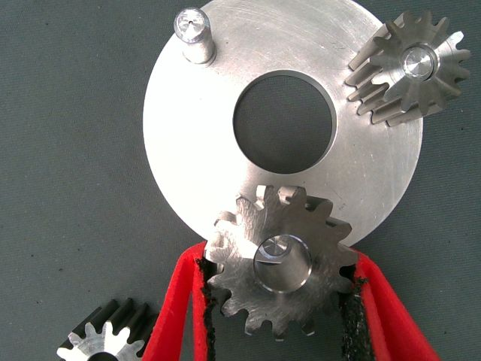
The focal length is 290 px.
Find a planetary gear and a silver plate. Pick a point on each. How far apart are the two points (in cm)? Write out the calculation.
Planetary gear: pixel (116, 331), depth ≈ 12.3 cm
Silver plate: pixel (308, 40), depth ≈ 13.9 cm
Gap across the image ≈ 15.6 cm
Depth gap = 13.9 - 12.3 = 1.6 cm
Distance = sqrt(gap across the image^2 + depth gap^2) = sqrt(15.6^2 + 1.6^2) = 15.7 cm
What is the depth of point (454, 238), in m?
0.153
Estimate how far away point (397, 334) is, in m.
0.067
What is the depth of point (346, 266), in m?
0.083
